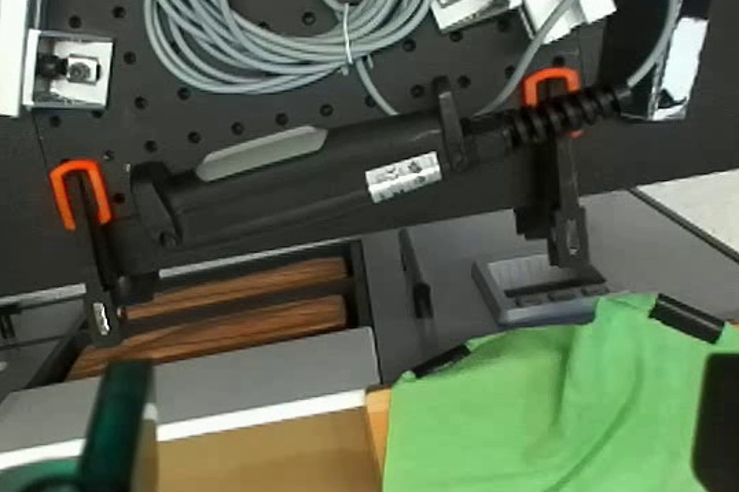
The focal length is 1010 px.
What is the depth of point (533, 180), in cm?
70.6
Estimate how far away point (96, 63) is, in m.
0.71
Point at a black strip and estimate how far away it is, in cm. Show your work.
Position in the image: (675, 314)
Opposite edges: (654, 305), (721, 334)
Apparent size = sqrt((721 - 654)**2 + (334 - 305)**2) = 73 px
Actual size ~ 5.1 cm
Depth = focal length * actual size / apparent size = 1010 * 5.1 / 73 = 70.6 cm
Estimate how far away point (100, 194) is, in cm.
72.4
